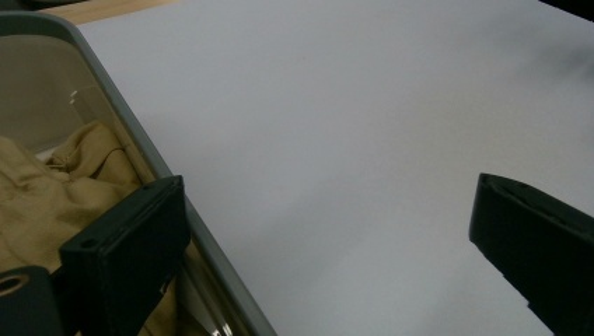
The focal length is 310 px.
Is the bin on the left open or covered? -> It is open at the top, with no lid on it.
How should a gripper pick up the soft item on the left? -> Pinch a raised fold and lift gently.
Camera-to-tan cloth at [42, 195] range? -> 12.1 centimetres, roughly.
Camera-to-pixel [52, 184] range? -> Its depth is about 12.6 centimetres.
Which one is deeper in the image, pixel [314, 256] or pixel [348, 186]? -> Pixel [348, 186] is the more distant one.
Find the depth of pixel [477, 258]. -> The depth is 19.7 centimetres.
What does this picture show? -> A robot gripper's two dark fingers are over a plain pale surface, with a clear-sided, grey-rimmed bin holding crumpled tan fabric on the left.
